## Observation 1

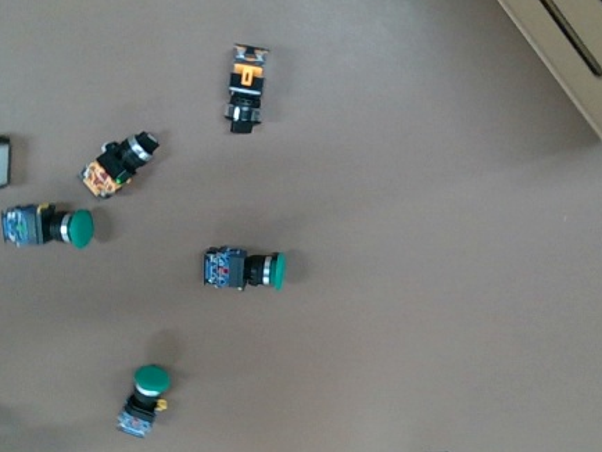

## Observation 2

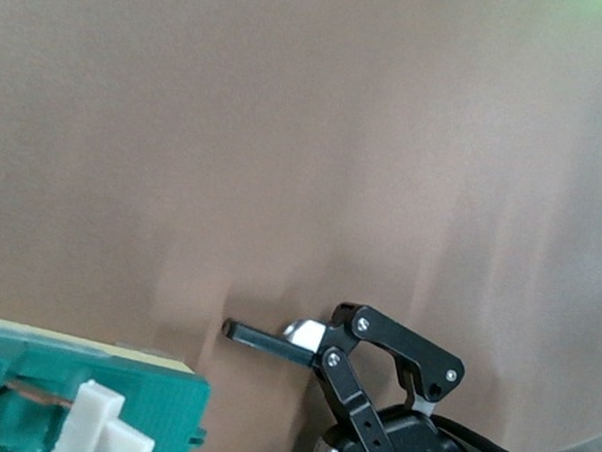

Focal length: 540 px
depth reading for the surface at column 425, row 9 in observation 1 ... 49.5 cm.
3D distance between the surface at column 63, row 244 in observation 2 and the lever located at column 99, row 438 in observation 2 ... 7.7 cm.
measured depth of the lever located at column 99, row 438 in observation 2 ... 14.4 cm.
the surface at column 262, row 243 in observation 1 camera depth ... 55.3 cm.
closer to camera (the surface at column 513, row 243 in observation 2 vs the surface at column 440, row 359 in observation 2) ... The surface at column 440, row 359 in observation 2.
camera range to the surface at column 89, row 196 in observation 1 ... 54.1 cm.
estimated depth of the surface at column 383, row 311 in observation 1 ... 57.1 cm.
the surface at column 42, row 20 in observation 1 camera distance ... 50.0 cm.
